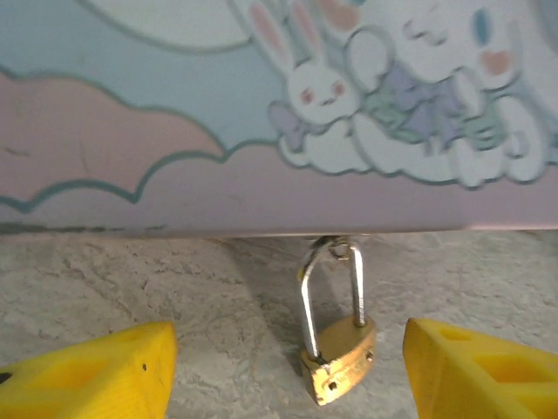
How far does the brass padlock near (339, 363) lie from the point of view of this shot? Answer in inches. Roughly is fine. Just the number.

5

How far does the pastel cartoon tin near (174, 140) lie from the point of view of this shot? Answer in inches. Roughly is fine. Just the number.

2

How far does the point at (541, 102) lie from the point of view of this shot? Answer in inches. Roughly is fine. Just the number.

3

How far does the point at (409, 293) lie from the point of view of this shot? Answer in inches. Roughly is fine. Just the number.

6

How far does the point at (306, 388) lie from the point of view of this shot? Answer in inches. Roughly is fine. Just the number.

5

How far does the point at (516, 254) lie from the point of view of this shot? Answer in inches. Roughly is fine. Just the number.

8

